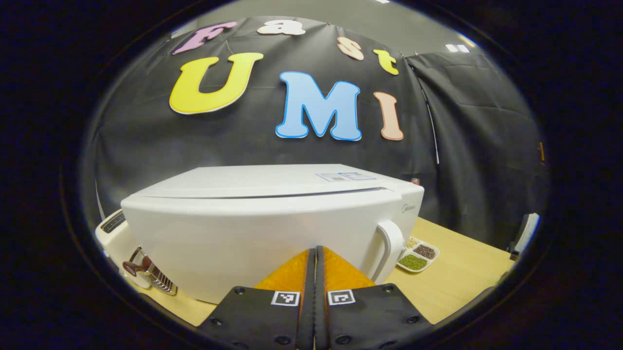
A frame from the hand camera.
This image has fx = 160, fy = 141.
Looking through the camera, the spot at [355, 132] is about 24.5 inches away.
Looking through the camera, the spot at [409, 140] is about 29.9 inches away.
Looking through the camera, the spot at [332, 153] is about 23.5 inches away.
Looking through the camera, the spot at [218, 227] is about 4.4 inches away.
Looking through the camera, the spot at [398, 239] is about 5.7 inches away.
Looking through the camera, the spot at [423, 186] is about 31.8 inches away.
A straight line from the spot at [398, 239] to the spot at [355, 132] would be 22.5 inches long.
